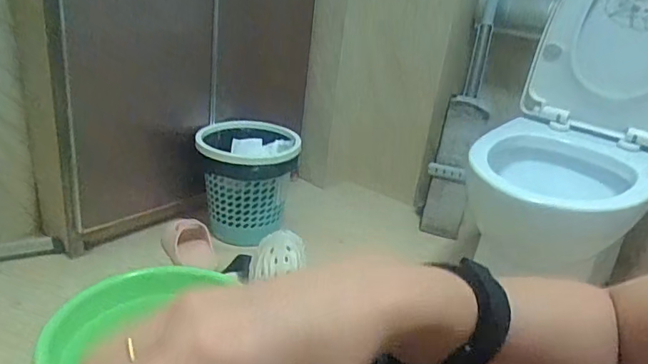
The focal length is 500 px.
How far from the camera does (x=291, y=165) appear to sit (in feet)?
4.00

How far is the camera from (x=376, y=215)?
1.45m

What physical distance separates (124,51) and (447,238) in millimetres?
973

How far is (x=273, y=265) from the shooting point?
0.97m

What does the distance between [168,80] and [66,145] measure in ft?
0.91

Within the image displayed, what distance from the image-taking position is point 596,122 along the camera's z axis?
1.16 meters

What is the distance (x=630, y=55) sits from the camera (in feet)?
3.60

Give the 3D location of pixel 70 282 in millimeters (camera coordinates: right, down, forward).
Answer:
(-542, 214, 1068)

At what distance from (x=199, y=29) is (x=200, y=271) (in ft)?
1.87

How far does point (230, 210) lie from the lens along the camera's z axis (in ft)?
4.02

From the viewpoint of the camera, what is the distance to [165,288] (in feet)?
3.07

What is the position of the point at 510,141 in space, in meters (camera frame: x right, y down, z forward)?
(0.425, -0.092, 1.138)

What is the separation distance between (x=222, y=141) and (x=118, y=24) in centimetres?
36.3

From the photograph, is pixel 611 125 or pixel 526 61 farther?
pixel 526 61

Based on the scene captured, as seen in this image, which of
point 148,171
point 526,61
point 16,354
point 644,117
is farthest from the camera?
point 526,61

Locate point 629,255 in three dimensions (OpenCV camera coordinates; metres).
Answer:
(0.764, 0.183, 1.252)

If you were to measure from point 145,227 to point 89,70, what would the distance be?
39.1 cm

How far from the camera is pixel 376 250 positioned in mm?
1372

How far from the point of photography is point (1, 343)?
3.034 ft

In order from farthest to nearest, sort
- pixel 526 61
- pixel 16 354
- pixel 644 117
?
pixel 526 61 → pixel 644 117 → pixel 16 354

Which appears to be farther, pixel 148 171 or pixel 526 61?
pixel 526 61

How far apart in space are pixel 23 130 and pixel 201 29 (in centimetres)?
46.8
